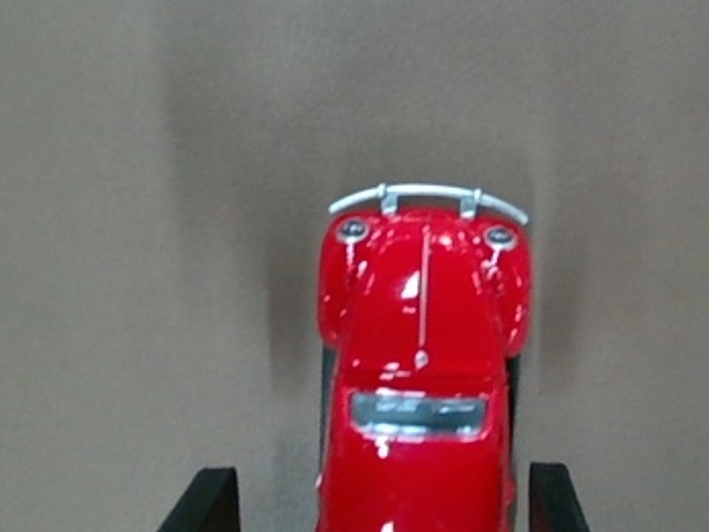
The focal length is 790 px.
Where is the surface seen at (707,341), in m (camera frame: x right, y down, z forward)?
(0.082, 0.018, 0.178)

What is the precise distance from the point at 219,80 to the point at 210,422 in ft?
0.260

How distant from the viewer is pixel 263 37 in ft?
0.570

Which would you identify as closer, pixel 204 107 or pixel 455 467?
pixel 455 467

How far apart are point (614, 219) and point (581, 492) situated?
6.6 centimetres

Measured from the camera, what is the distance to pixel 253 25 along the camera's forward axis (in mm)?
174

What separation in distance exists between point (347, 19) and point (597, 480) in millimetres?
122

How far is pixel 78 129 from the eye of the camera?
7.15 inches

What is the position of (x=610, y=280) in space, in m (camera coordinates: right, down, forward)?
(0.059, 0.003, 0.177)

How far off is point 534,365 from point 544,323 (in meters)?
0.010

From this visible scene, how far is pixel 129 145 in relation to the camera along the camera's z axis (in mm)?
181

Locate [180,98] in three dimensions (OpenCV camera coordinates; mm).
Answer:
(-38, -37, 178)

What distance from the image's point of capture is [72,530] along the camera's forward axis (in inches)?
7.87

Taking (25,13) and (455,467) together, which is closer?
(455,467)

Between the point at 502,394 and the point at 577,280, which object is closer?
the point at 502,394

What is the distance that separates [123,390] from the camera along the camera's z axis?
7.59 inches

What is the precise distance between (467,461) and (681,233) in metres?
0.072

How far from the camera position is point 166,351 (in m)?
0.190

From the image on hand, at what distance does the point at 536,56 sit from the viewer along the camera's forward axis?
16.9 centimetres

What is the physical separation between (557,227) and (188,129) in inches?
3.38

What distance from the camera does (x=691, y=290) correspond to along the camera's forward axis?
0.176 metres
